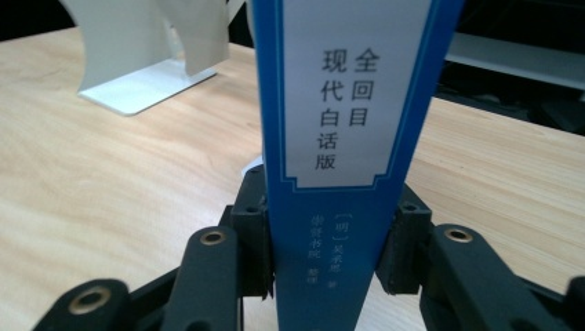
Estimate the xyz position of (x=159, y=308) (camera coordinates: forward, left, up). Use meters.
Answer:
(0.064, 0.028, -0.031)

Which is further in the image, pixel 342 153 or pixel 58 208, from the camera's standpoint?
pixel 58 208

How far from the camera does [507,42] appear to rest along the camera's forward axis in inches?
59.72

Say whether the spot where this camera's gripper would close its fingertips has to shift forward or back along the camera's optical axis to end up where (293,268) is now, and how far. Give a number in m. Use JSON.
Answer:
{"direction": "back", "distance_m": 0.032}

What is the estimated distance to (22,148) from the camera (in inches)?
9.96

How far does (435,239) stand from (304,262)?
33mm

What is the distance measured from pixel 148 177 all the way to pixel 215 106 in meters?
0.119

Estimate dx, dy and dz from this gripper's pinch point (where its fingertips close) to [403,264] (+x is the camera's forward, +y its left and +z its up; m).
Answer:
(-0.035, -0.020, -0.019)

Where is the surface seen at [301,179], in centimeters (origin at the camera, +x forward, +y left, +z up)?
(6.3, -0.2, -0.3)

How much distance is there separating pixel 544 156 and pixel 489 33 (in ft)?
5.364

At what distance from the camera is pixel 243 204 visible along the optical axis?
7.9 cm

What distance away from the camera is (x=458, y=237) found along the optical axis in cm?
7.1

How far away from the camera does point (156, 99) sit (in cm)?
32.4

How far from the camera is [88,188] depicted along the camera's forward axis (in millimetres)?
221

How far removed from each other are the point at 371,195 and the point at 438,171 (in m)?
0.218

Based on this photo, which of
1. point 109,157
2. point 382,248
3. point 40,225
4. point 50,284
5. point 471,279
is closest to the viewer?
point 471,279

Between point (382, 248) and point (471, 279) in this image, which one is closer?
point (471, 279)

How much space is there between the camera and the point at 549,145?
299mm

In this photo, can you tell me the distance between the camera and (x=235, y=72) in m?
0.394

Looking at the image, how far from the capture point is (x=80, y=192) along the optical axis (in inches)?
8.54

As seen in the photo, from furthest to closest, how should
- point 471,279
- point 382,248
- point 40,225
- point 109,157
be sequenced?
point 109,157
point 40,225
point 382,248
point 471,279

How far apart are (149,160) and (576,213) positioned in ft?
1.108

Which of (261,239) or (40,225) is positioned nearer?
(261,239)

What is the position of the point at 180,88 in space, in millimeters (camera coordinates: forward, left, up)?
(346, 129, 88)

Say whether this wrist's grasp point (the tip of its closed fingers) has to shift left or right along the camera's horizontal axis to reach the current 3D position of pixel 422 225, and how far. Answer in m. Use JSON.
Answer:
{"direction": "right", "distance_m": 0.024}

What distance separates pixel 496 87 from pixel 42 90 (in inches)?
81.54

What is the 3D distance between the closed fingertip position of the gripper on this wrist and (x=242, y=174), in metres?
0.138
